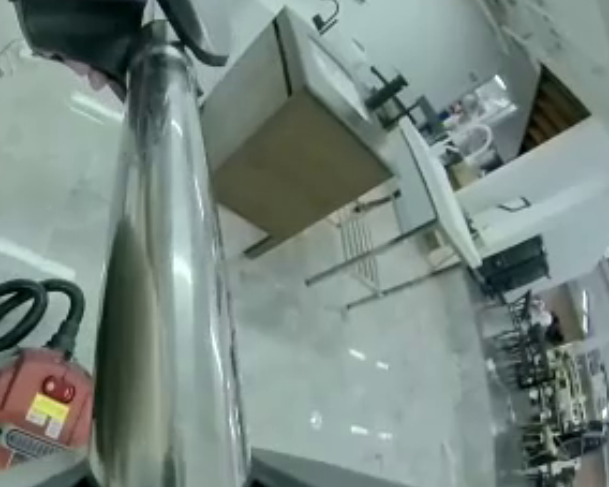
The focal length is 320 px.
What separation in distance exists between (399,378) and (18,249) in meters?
2.389

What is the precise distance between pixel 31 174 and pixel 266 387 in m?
1.238

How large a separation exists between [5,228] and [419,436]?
2767mm

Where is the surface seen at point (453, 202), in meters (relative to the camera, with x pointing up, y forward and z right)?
(0.215, 1.771, 0.775)

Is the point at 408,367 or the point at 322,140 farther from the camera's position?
the point at 408,367

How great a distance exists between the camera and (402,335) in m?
2.555

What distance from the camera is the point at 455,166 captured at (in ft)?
15.818

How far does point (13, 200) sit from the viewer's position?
754mm

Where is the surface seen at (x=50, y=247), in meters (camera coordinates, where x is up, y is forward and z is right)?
(0.008, 0.797, -0.774)

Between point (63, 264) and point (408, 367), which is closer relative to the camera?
point (63, 264)

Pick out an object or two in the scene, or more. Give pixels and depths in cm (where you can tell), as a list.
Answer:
- wand (170, 279)
- cleaner (31, 408): 32.0 cm

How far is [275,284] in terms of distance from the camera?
1597 millimetres

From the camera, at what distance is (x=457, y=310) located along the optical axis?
421.8 cm

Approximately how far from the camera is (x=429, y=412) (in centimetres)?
252.7

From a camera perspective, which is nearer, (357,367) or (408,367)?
(357,367)

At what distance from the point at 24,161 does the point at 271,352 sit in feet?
4.118

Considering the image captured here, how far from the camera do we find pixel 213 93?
1589mm

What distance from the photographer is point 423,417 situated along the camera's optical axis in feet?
7.894
